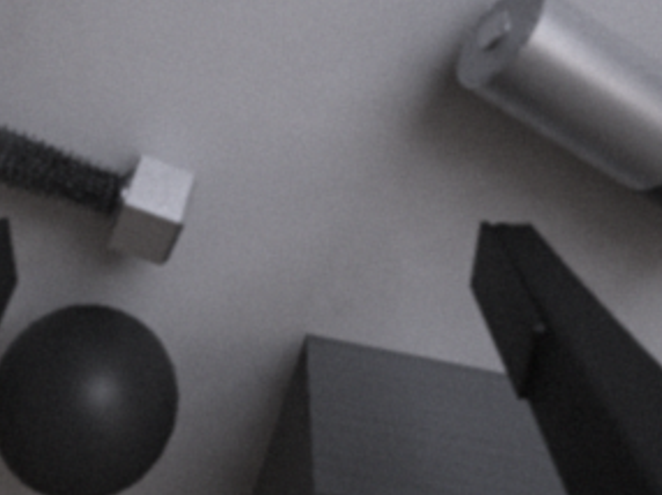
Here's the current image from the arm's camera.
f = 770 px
I want to know how far the bolt at column 38, row 167 is from the camera.
A. 13.7 centimeters
B. 7.0 centimeters
Answer: A. 13.7 centimeters
What is the depth value of the battery at column 653, row 130?
A. 6.6 centimeters
B. 26.7 centimeters
C. 3.3 centimeters
D. 13.3 centimeters
Answer: D. 13.3 centimeters
Can you see whether the surface at column 359, row 327 or the ball at column 82, row 403 is farther from the camera?
A. the ball at column 82, row 403
B. the surface at column 359, row 327
Answer: B. the surface at column 359, row 327
Find the distance between the tray at column 408, row 475 and the battery at column 653, row 130.
A. 7.7 centimeters
B. 3.9 centimeters
Answer: A. 7.7 centimeters
If I'm looking through this camera, how far away is the surface at column 290, row 318?
A. 44.3 centimeters
B. 17.9 centimeters
C. 28.2 centimeters
D. 11.4 centimeters
Answer: B. 17.9 centimeters
How far back from the lens is the tray at column 408, row 475?
A. 15.8 centimeters
B. 30.9 centimeters
Answer: A. 15.8 centimeters
how far is it the surface at column 359, row 327 to the bolt at column 38, row 167
A. 8.2 centimeters
B. 4.1 centimeters
Answer: A. 8.2 centimeters
Range to the surface at column 218, row 179?
A. 3.5 centimeters
B. 9.5 centimeters
C. 5.7 centimeters
D. 15.7 centimeters
Answer: D. 15.7 centimeters
